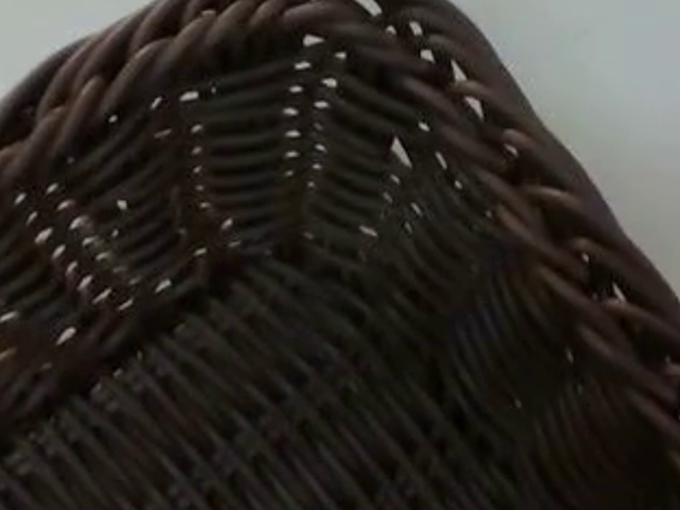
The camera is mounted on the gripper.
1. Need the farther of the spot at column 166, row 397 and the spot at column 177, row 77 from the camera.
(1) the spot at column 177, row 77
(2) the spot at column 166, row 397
2
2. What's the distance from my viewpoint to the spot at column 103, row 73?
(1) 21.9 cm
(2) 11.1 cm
1
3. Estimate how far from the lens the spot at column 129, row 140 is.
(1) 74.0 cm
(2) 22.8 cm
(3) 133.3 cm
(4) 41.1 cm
2
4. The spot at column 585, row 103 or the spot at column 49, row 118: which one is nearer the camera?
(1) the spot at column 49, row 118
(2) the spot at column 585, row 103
1
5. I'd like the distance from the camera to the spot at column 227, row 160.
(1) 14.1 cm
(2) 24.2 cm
2
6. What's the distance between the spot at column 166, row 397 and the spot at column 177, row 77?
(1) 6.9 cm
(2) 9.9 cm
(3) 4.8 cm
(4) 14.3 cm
1
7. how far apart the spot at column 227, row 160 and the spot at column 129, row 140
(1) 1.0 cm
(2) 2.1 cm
2
